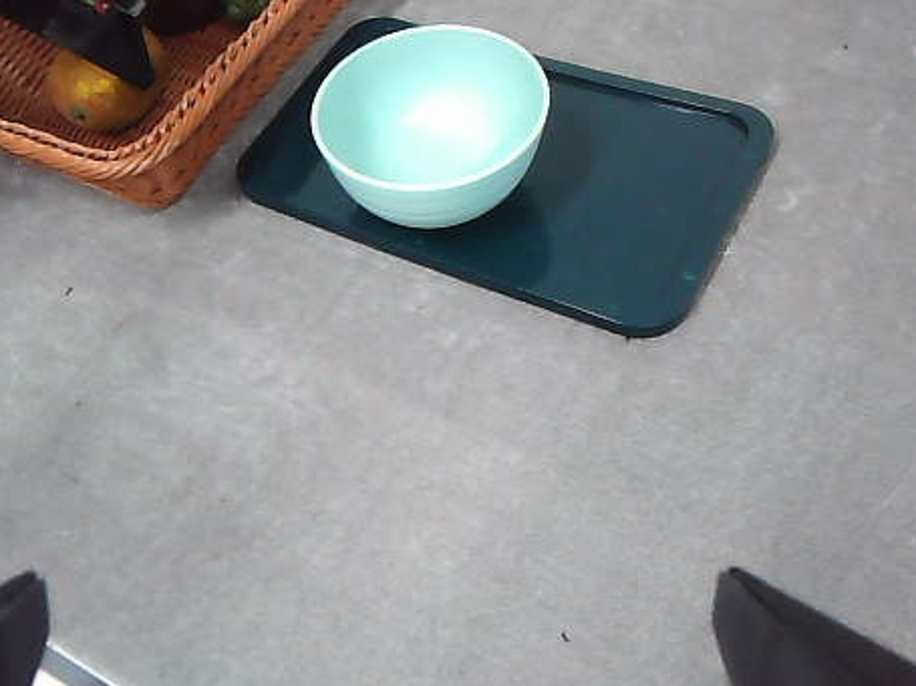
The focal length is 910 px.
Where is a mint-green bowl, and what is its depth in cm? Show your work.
Pixel: (429, 117)
Opposite edges: (339, 179), (538, 62)
Apparent span = sqrt((538 - 339)^2 + (179 - 62)^2) = 231 px
Physical span ≈ 12.1 cm
Distance = focal length * physical span / apparent span = 910 * 12.1 / 231 = 47.7 cm
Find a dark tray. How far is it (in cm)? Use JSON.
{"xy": [608, 238], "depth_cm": 46.7}
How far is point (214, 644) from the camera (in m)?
0.38
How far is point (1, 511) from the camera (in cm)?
43.1
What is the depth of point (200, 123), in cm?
50.2
